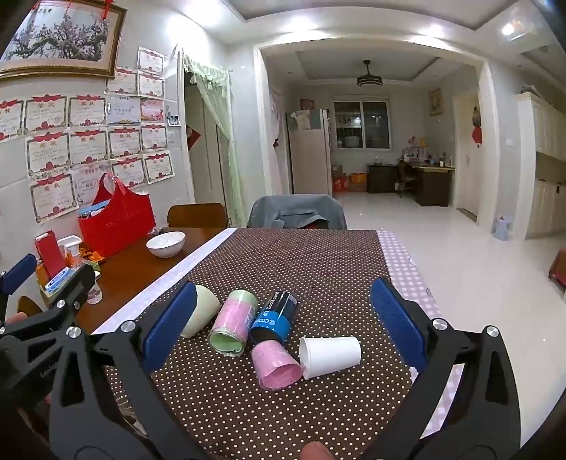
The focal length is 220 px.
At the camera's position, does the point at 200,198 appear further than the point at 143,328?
Yes

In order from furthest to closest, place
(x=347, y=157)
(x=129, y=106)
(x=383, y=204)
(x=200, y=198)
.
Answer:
(x=347, y=157) > (x=383, y=204) > (x=200, y=198) > (x=129, y=106)

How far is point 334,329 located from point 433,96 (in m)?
4.939

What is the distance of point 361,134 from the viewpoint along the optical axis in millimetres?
4435

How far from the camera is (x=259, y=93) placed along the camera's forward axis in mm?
2354

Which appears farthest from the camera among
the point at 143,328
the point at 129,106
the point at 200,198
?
the point at 200,198

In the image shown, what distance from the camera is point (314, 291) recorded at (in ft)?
1.814

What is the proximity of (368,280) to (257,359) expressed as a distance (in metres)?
0.379

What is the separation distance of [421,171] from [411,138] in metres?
1.492

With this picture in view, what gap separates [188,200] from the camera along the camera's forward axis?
1685 millimetres

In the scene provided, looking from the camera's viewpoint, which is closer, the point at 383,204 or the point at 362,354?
the point at 362,354

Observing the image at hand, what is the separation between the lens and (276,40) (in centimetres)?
215.1

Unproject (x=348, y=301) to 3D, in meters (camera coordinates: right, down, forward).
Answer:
(0.160, 0.186, 0.492)

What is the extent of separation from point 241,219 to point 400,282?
236.1 cm

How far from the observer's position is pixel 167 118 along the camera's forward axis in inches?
55.05

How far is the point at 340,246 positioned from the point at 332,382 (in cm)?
54.1

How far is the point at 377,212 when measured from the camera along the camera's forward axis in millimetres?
3162

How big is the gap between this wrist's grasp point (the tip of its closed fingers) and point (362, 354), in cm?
32.0

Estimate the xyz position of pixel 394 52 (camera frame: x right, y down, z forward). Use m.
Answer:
(1.855, -2.845, 2.454)

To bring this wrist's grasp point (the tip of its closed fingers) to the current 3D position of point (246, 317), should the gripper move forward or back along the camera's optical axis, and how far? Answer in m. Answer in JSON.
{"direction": "forward", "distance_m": 0.273}

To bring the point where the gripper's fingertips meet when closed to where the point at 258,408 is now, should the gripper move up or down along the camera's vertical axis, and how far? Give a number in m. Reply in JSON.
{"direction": "down", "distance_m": 0.254}

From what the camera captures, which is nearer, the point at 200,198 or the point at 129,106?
the point at 129,106

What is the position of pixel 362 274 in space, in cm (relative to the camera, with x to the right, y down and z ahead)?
(23.0, 14.4, 59.3)

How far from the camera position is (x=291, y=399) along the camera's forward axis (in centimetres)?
26.6

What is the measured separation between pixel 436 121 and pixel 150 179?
4768mm

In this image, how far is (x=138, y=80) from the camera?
3.386ft

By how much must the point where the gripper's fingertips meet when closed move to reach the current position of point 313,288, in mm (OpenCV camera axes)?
(79, 136, 435)
